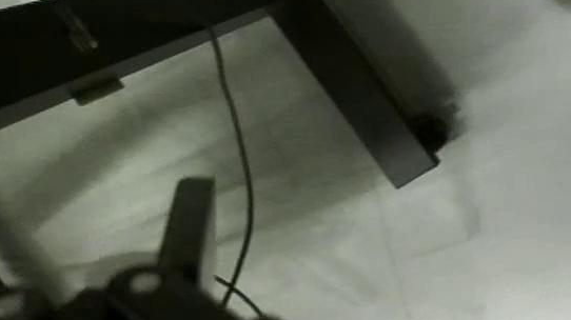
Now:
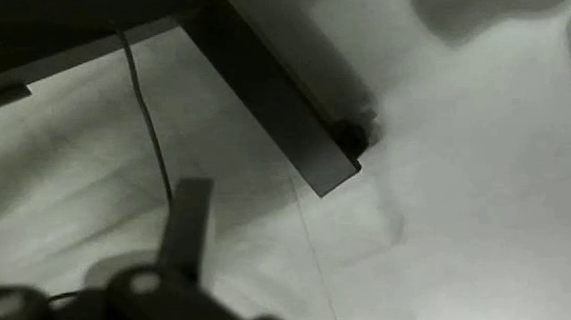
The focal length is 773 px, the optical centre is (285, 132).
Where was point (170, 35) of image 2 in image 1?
[257, 24]
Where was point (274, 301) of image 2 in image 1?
[347, 285]
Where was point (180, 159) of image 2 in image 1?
[261, 142]
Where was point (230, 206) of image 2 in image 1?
[307, 191]
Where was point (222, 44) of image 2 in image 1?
[309, 34]
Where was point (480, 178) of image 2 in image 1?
[562, 178]
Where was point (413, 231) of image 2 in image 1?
[490, 225]
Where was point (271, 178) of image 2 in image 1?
[350, 165]
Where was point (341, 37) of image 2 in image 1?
[427, 30]
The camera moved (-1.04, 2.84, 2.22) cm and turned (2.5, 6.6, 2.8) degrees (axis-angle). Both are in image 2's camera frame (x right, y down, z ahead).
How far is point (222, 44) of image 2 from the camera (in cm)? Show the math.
Same point in image 1: (309, 34)
Lens distortion: small
With the camera's turn undone = (309, 34) rotated by (-2.5, -6.6, -2.8) degrees = (216, 69)
Parallax in y = 69 - 44 = 25 px
Pixels from centre = 69 - 132 = -63 px
Depth = (focal length * move down - pixels from centre * move ahead) / parallax = (773 * 2.84 - (-63) * 2.22) / 25 = (2195.32 - (-139.86)) / 25 = 2335.18 / 25 = 93.4 cm
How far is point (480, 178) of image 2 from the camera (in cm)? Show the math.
Same point in image 1: (562, 178)
Lens distortion: small
With the camera's turn undone = (562, 178) rotated by (-2.5, -6.6, -2.8) degrees = (468, 199)
Parallax in y = 199 - 178 = 21 px
Pixels from centre = 199 - 132 = 67 px
Depth = (focal length * move down - pixels from centre * move ahead) / parallax = (773 * 2.84 - 67 * 2.22) / 21 = (2195.32 - 148.74) / 21 = 2046.58 / 21 = 97.5 cm
